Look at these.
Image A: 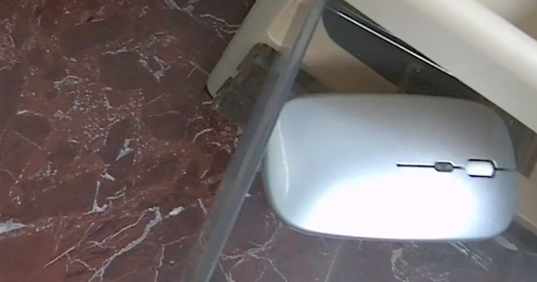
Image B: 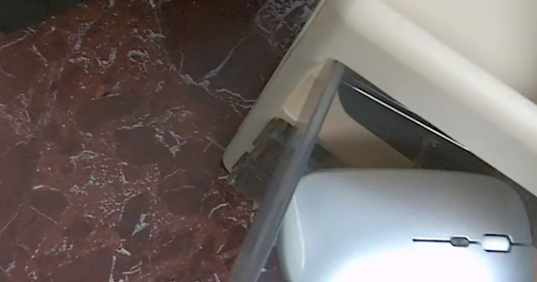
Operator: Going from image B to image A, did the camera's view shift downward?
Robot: yes
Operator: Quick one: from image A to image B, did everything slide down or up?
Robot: down
